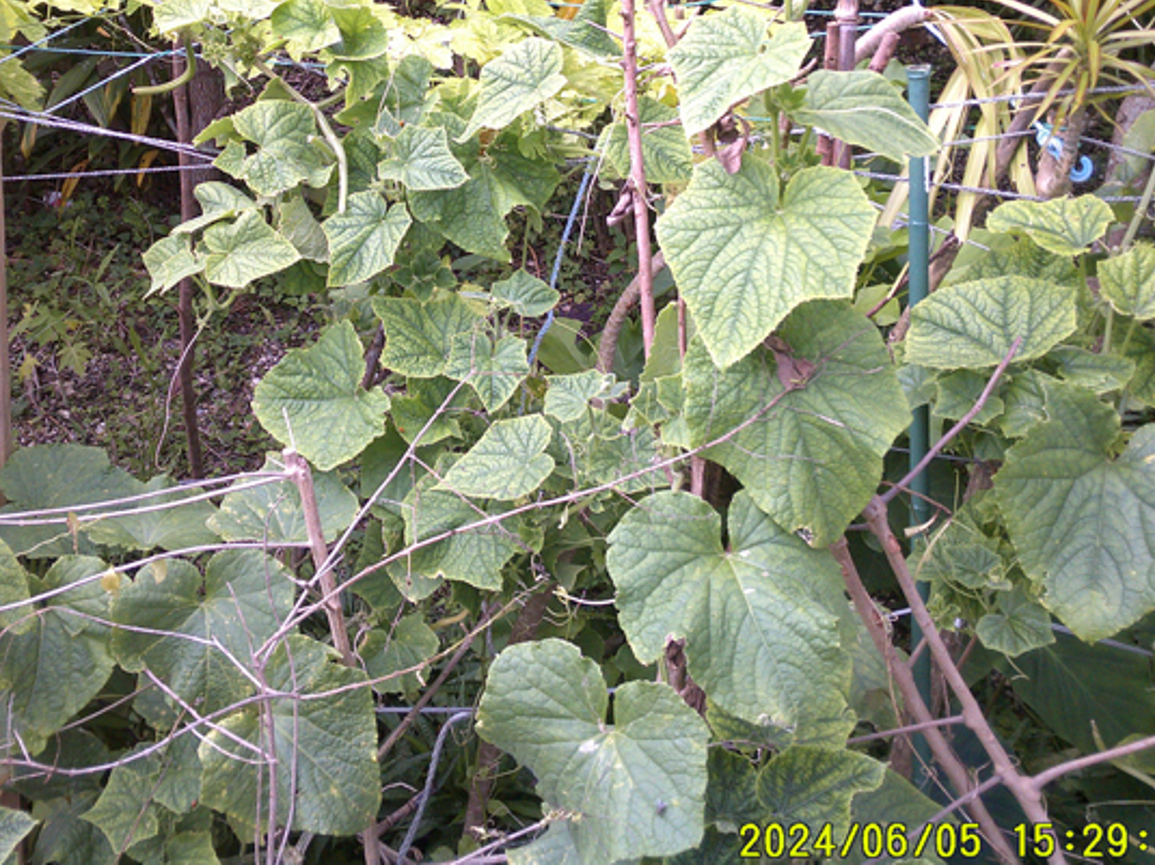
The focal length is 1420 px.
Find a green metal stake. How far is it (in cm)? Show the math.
Position in the image: (922, 410)
Endpoints: (916, 67), (922, 786)
Span in the image = sqrt((922 - 916)^2 + (786 - 67)^2) = 719 px
Real span ≈ 67.1 cm
Distance from the camera = focal length * real span / span in the image = 1420 * 67.1 / 719 = 132.5 cm
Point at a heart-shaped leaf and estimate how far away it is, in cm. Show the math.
Position in the image: (763, 249)
Endpoints: (678, 290), (864, 195)
Span in the image = sqrt((864 - 678)^2 + (290 - 195)^2) = 209 px
Real span ≈ 15.8 cm
Distance from the camera = focal length * real span / span in the image = 1420 * 15.8 / 209 = 107.3 cm
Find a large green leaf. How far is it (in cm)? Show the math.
Position in the image: (730, 607)
Endpoints: (627, 514), (843, 706)
Span in the image = sqrt((843 - 627)^2 + (706 - 514)^2) = 289 px
Real span ≈ 22.8 cm
Distance from the camera = focal length * real span / span in the image = 1420 * 22.8 / 289 = 112.0 cm
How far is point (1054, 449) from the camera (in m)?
1.156
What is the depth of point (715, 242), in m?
1.092
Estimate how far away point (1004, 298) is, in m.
1.190
